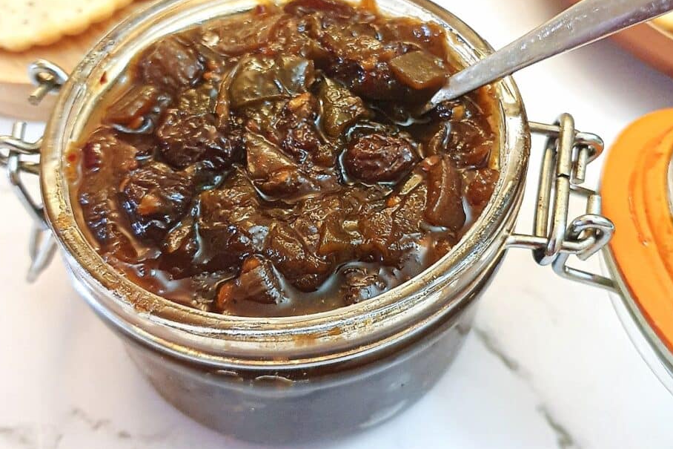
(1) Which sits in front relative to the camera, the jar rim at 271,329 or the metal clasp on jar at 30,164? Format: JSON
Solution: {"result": "jar rim"}
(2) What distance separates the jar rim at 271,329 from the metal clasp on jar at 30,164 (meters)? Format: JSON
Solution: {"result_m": 0.068}
